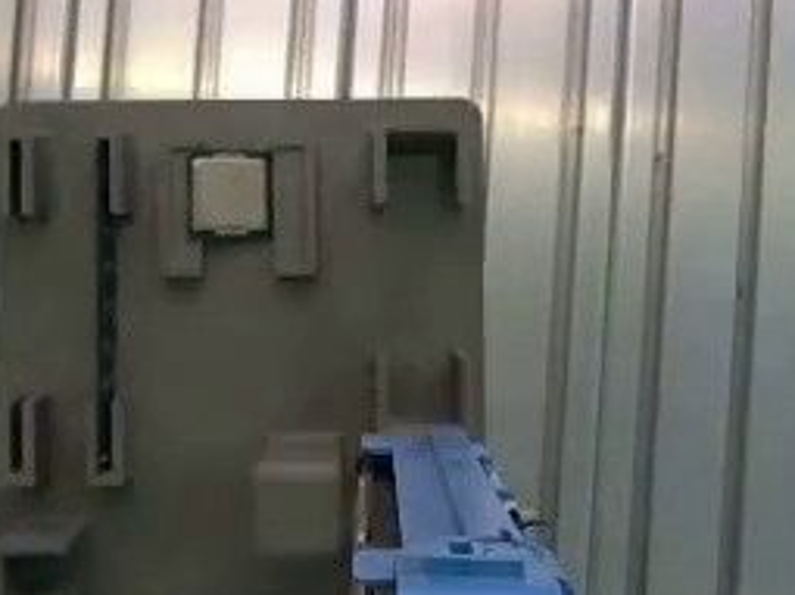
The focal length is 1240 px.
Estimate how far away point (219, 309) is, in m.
0.523
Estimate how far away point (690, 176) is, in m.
0.537
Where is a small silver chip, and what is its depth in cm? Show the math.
Pixel: (229, 182)
Opposite edges: (230, 157), (230, 235)
Apparent size = 235 − 157 = 78 px
True size ≈ 3.2 cm
Depth = focal length × true size ÷ apparent size = 1240 × 3.2 ÷ 78 = 50.9 cm
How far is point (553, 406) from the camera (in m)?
0.535
